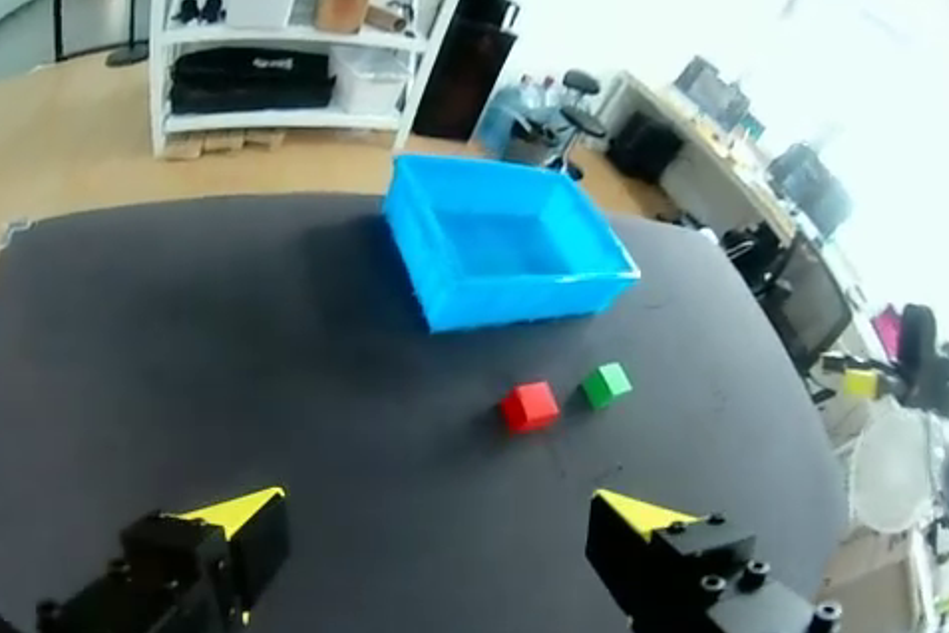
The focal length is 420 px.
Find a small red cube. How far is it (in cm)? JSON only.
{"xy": [530, 409], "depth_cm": 31.2}
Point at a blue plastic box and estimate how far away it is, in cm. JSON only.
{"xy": [504, 243], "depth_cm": 45.1}
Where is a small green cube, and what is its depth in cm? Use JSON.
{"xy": [605, 385], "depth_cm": 35.4}
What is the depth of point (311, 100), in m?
1.511
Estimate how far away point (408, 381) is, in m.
0.321
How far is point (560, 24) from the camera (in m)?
1.760
